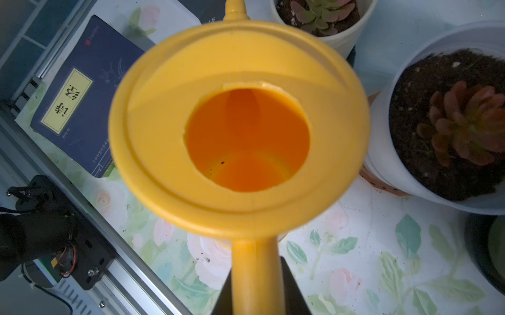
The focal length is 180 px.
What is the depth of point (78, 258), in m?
0.281
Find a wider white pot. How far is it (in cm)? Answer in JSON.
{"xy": [392, 169], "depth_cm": 14.8}
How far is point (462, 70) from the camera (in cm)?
15.0
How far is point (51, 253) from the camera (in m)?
0.271
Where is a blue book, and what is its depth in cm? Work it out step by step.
Position in the image: (71, 117)
Edges: (65, 152), (132, 42)
Size in the image = √((132 − 65)² + (152 − 42)²) = 129 px
Physical size ≈ 18.3 cm
Distance from the camera = focal length × physical size / size in the image = 180 × 18.3 / 129 = 25.5 cm
